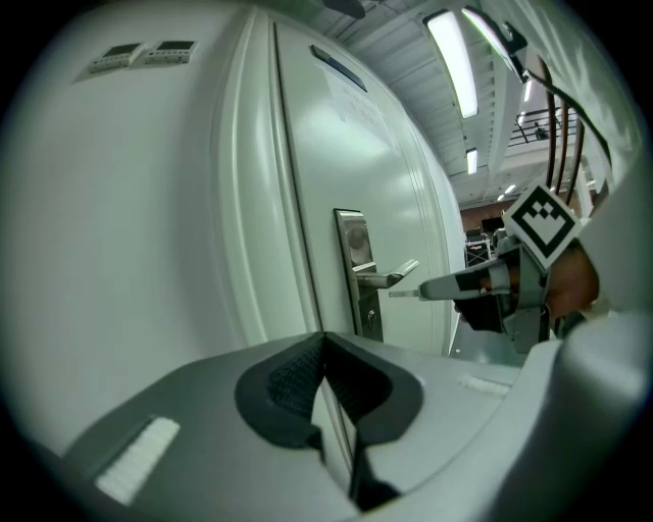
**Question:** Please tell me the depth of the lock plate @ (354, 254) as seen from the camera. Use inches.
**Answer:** 9.4 in

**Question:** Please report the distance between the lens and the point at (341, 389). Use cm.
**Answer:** 8.4 cm

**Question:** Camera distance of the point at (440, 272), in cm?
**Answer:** 68.4 cm

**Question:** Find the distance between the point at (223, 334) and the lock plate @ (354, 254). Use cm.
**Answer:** 19.9 cm

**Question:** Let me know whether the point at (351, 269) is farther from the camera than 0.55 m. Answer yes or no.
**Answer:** no

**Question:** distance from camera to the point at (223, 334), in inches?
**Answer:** 4.6 in

